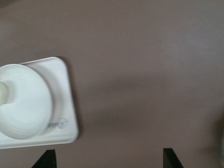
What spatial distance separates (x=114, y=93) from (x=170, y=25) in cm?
19.2

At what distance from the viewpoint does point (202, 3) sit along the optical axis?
1.175ft

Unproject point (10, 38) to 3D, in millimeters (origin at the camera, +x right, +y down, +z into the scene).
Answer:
(-264, -119, 484)

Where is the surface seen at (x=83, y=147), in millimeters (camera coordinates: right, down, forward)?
(-71, 162, 461)

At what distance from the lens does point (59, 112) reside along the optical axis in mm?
463

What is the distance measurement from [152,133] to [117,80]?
0.148 metres

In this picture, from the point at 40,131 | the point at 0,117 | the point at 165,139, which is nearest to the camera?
the point at 165,139

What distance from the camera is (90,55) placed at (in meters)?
0.432

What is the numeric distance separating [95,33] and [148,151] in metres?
0.301

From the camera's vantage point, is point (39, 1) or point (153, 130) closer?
point (153, 130)

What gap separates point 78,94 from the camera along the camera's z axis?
451 millimetres

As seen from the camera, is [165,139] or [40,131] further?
[40,131]

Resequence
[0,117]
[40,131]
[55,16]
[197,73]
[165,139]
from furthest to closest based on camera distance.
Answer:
[0,117] > [40,131] > [55,16] > [165,139] > [197,73]

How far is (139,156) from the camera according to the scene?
0.426 metres

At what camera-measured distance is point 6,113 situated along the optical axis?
50.4 cm

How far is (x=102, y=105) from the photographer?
0.437 m

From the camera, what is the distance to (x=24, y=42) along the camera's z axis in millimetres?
474

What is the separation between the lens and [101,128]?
443mm

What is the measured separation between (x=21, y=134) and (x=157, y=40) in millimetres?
423

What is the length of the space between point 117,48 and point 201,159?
31.2 centimetres

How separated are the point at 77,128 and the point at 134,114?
148 millimetres

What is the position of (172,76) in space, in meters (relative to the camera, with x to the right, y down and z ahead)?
(0.131, -0.017, 0.388)

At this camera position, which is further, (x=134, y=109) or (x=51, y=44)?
(x=51, y=44)
